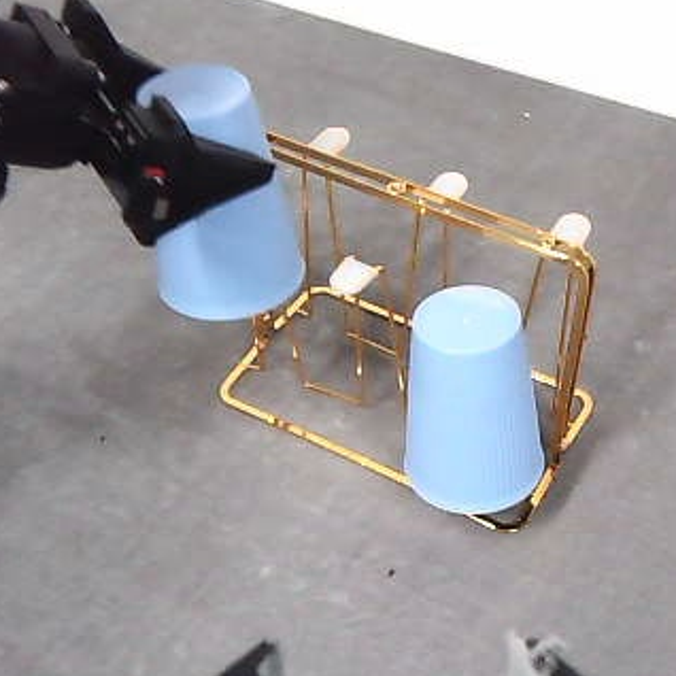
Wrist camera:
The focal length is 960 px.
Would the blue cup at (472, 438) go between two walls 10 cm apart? yes
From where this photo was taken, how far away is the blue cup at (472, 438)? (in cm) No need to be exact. 50
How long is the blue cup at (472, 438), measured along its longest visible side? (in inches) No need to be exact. 5
